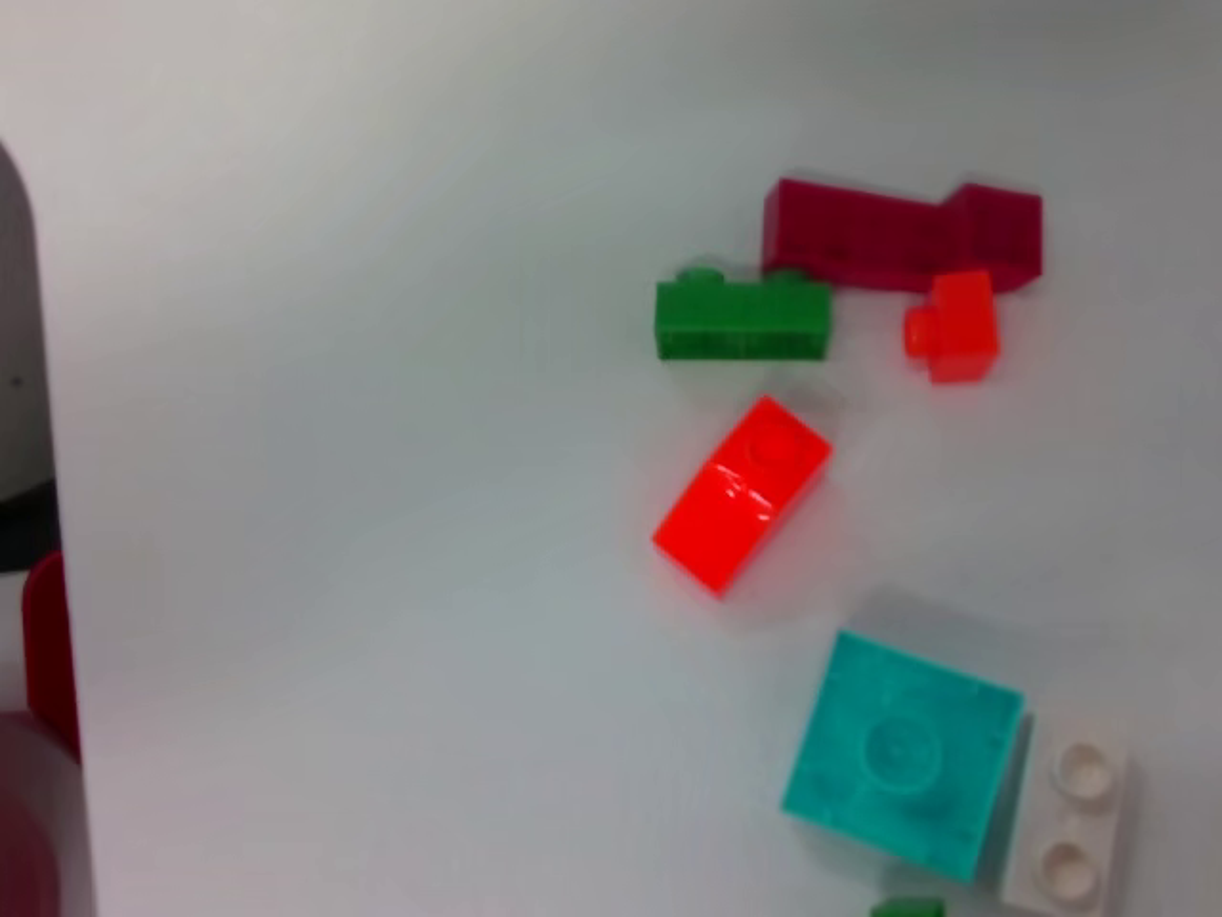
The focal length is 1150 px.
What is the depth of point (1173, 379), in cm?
20.8
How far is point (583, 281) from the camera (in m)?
0.222
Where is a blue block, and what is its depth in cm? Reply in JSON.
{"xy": [909, 736], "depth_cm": 18.6}
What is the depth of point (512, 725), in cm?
20.3
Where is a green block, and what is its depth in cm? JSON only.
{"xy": [707, 316], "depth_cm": 20.4}
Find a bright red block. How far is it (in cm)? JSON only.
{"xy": [736, 497], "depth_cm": 19.8}
